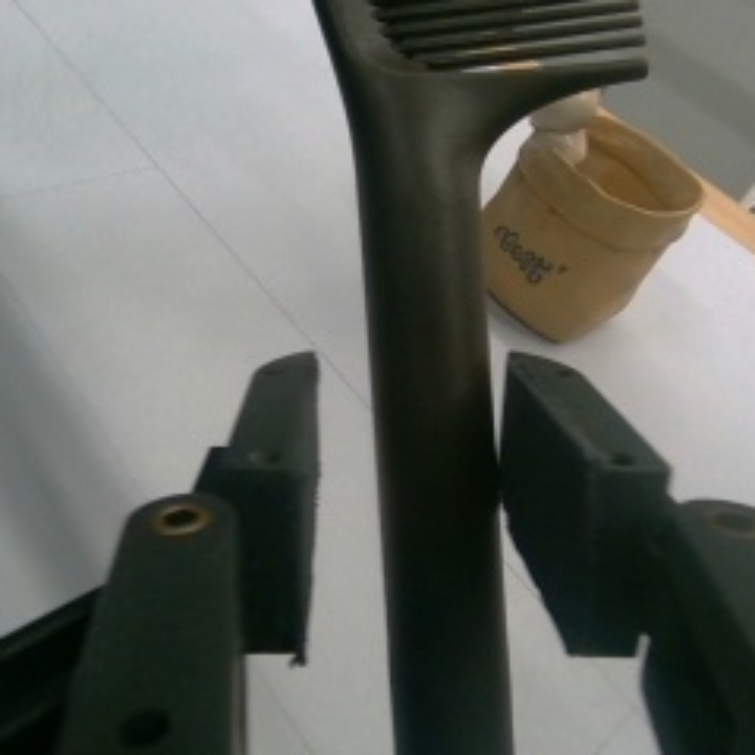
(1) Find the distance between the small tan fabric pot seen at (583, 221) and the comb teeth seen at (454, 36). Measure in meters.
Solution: 0.195 m
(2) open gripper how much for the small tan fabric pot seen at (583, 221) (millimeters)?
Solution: 99 mm
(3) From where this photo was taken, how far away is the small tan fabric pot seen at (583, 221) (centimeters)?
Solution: 27.6 cm
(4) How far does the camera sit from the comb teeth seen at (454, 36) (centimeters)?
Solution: 9.9 cm
